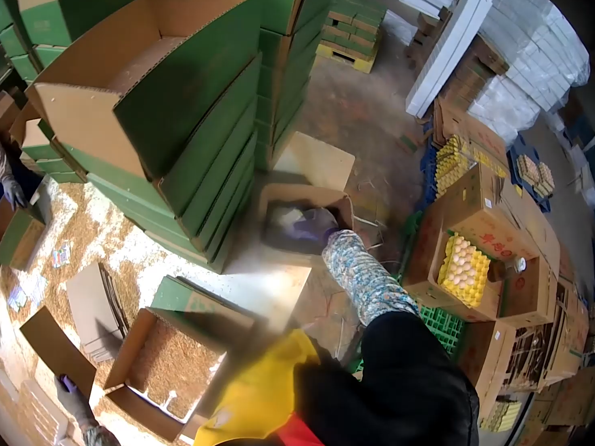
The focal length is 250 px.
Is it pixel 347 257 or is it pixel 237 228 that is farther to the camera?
pixel 237 228

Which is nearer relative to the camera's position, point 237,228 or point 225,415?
point 225,415

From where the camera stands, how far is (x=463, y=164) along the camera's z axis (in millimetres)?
1363

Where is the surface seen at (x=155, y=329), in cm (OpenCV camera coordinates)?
(-33.2, 26.2, 48.3)

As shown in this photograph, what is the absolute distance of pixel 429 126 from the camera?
199.3cm

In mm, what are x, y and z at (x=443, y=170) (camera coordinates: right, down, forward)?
(1061, -361, 1543)

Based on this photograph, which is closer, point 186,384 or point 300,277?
point 186,384

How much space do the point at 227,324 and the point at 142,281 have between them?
0.31 metres

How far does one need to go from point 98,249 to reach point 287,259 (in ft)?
2.13

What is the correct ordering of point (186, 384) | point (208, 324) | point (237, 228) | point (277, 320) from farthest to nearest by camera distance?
point (237, 228) → point (277, 320) → point (208, 324) → point (186, 384)

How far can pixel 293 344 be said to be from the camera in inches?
20.86

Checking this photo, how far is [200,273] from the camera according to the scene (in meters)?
0.68

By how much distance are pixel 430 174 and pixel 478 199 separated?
809 mm

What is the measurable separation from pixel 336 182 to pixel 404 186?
120.6cm

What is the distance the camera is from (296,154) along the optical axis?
821 mm

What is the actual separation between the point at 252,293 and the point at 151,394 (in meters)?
0.41

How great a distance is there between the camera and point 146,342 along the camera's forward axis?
0.47 m

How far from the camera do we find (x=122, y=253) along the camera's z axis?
654mm

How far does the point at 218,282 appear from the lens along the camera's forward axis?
677mm

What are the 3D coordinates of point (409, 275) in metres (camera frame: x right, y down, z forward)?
(0.624, 0.294, 1.259)

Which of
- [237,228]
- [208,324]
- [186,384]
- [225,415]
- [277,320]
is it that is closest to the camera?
[225,415]

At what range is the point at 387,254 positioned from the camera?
5.182 feet

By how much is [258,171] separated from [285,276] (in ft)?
1.21
